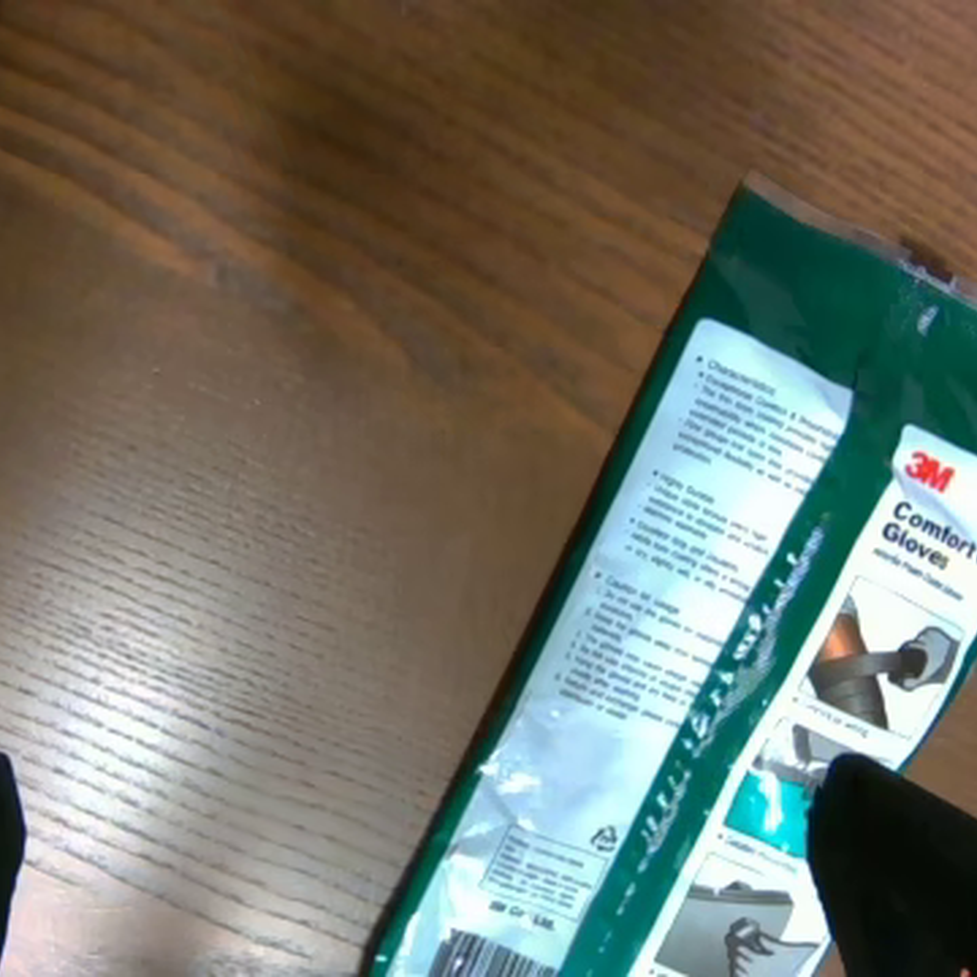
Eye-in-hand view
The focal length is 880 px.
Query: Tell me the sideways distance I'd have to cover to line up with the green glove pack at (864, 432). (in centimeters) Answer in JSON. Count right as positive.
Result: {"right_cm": 13.2}
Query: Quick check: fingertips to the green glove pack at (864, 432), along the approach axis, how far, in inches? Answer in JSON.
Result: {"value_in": 6.5}
